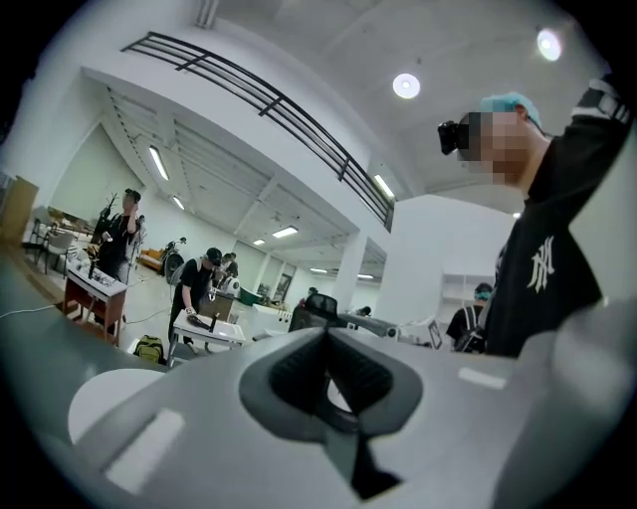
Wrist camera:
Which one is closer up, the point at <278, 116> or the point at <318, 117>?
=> point at <278, 116>
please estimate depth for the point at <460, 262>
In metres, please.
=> 1.76
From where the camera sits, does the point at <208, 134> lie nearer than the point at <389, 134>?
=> Yes
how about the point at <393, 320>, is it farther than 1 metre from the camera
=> Yes
